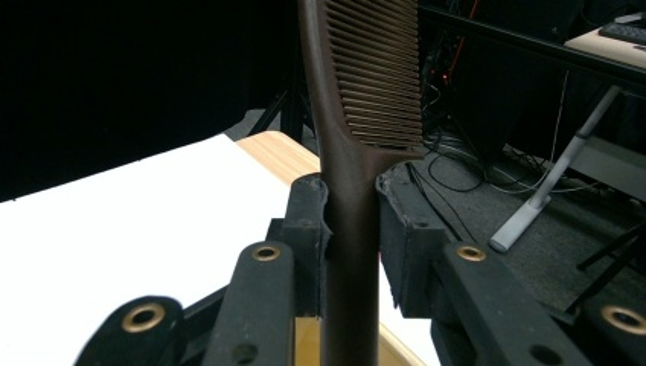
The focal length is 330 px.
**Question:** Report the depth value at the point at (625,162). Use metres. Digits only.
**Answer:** 1.194

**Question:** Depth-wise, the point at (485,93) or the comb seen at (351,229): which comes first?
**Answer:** comb seen at (351,229)

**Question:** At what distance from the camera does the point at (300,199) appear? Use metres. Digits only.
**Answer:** 0.088

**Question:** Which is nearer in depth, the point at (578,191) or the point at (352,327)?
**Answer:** point at (352,327)

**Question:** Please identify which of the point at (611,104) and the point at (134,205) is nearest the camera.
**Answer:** point at (134,205)

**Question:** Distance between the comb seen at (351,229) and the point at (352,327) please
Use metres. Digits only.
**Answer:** 0.028

